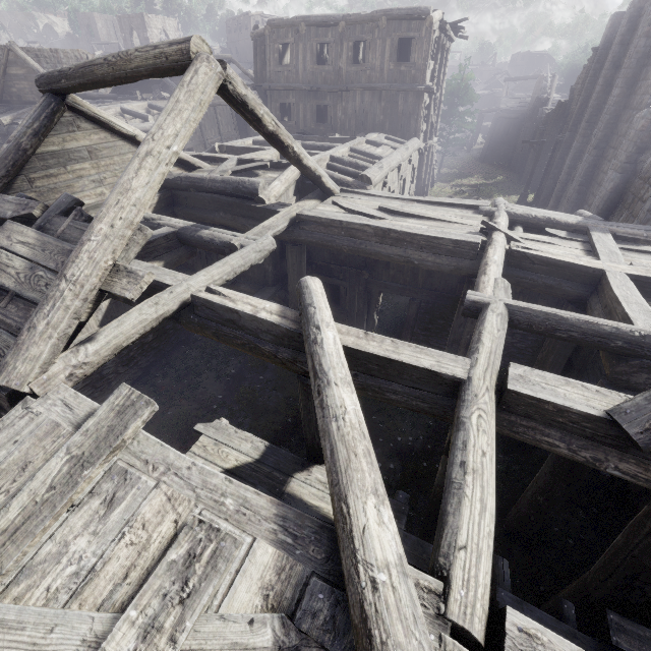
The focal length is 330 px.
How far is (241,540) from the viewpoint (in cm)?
238

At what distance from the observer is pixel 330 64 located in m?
17.8

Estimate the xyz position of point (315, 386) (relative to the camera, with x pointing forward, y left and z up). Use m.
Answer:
(3.35, 0.10, -0.62)

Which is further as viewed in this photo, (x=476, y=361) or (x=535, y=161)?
(x=535, y=161)

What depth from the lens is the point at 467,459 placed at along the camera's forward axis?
9.46 feet

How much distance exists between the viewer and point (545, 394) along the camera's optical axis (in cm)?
359

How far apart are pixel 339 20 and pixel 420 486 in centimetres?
2145

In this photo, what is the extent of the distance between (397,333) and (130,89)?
1348 inches

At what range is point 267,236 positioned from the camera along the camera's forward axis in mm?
7031

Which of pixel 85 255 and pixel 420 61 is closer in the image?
pixel 85 255

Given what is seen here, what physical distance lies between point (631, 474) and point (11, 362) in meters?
6.79

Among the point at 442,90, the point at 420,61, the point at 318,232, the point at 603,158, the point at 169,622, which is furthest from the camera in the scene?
the point at 442,90

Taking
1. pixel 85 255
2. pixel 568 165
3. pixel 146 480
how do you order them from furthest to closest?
pixel 568 165 > pixel 85 255 > pixel 146 480

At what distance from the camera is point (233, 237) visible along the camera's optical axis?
696cm

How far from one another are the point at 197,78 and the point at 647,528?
27.3ft

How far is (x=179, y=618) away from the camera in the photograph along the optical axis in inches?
82.5

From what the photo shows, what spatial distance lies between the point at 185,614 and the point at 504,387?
368 cm

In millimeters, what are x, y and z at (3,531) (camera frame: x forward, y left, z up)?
(2570, 2542, -1627)

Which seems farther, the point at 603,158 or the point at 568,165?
the point at 568,165

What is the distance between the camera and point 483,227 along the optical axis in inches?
301

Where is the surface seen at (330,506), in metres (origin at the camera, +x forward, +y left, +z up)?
(5.54, -0.08, -3.07)

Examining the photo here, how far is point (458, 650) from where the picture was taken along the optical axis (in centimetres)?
197

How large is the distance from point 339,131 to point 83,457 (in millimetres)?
20847
